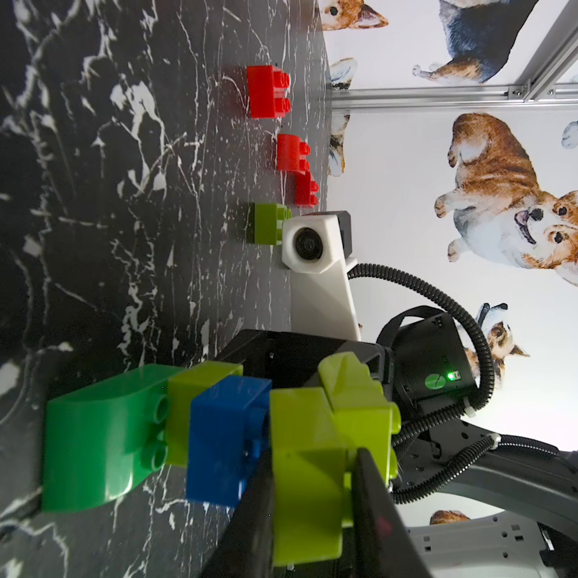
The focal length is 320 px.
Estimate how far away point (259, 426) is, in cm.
10.3
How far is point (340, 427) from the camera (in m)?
0.098
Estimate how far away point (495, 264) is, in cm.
71.4
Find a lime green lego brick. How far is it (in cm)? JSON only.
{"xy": [306, 440], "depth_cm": 8.4}
